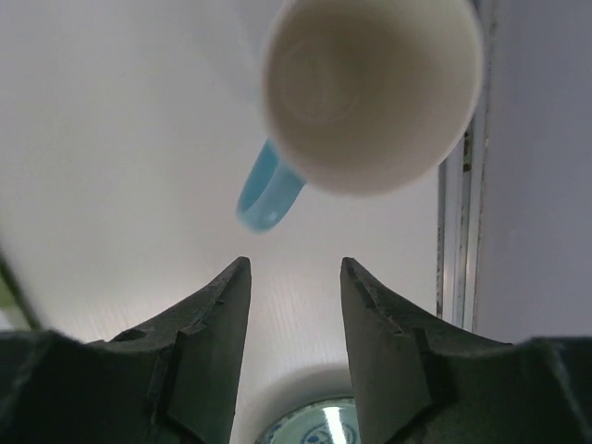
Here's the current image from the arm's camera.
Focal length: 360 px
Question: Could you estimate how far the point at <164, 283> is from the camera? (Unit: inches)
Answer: 10.2 inches

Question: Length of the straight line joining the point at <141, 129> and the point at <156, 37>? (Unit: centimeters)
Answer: 5.3 centimeters

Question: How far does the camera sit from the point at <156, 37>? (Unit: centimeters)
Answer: 20.3 centimeters

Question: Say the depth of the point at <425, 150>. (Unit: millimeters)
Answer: 147 millimeters

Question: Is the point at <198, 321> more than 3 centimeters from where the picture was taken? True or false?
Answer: true

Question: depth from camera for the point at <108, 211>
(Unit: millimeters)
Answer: 234 millimeters

